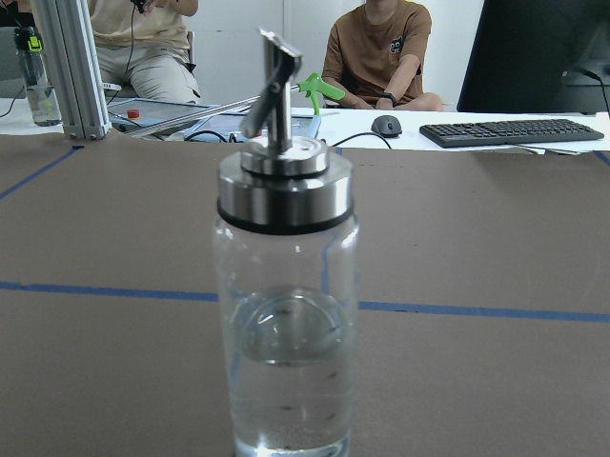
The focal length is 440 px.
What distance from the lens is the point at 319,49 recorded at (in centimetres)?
242.9

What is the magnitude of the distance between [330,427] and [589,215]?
0.456 meters

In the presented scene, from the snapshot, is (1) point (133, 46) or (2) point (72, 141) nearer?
(2) point (72, 141)

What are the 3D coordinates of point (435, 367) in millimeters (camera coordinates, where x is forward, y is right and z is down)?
(299, 87, 95)

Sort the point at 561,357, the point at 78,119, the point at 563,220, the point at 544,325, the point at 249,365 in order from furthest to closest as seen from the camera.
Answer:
the point at 78,119
the point at 563,220
the point at 544,325
the point at 561,357
the point at 249,365

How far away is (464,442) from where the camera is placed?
24.8 centimetres

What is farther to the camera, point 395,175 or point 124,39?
point 124,39

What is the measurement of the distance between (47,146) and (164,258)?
41.4cm

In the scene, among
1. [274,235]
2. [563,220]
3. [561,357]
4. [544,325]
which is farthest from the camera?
[563,220]

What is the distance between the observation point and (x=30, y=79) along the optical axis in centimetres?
110.2

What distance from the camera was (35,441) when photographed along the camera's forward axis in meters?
0.243

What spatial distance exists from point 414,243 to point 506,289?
0.327 feet

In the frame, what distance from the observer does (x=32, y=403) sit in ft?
0.873

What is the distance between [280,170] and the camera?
0.150m

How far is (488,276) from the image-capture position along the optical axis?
0.395 metres

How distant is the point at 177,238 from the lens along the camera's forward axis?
1.459ft

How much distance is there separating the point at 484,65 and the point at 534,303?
0.511 meters

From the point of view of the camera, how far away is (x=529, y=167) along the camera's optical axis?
25.33 inches

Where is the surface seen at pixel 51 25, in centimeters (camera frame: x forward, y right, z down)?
(61.8, -35.8, -28.5)

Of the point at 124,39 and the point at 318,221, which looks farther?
the point at 124,39

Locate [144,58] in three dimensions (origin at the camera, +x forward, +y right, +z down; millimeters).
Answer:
(1616, -593, -619)

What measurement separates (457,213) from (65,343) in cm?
40.7

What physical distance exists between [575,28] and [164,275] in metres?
0.751
